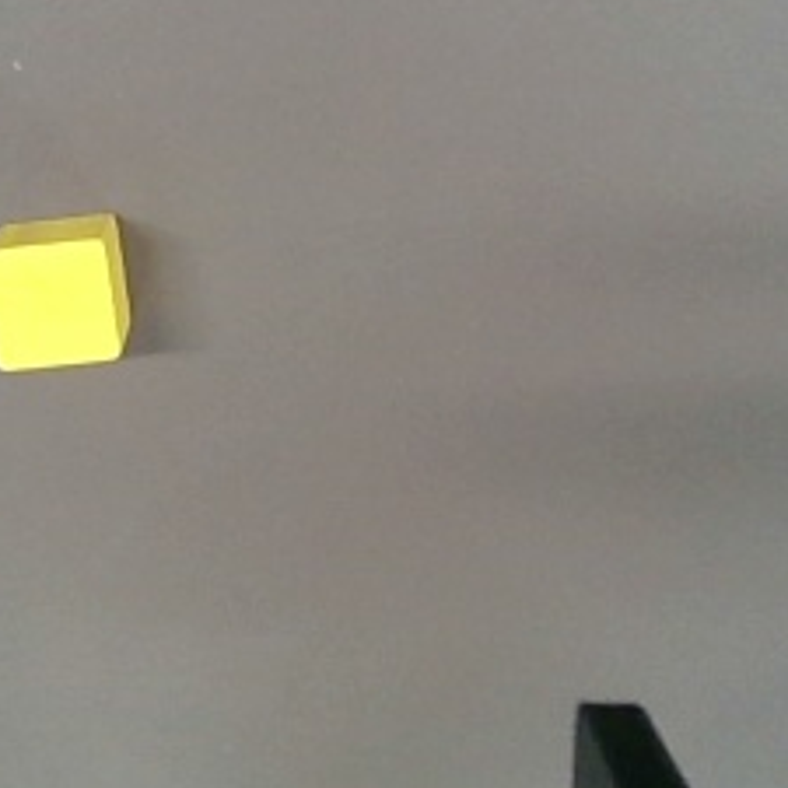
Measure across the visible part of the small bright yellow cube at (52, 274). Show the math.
Actual size ~ 5.6 cm
Edges: (47, 223), (63, 366)
Size in pixels = sqrt((63 - 47)**2 + (366 - 223)**2) = 144 px
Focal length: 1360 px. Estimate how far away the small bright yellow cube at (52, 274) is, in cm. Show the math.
Distance = focal length * actual size / size in pixels = 1360 * 5.6 / 144 = 52.9 cm
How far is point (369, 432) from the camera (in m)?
0.594
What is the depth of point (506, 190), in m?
0.568
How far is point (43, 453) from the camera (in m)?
0.595
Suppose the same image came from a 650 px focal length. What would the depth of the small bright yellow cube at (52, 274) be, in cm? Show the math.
Distance = focal length * actual size / size in pixels = 650 * 5.6 / 144 = 25.3 cm
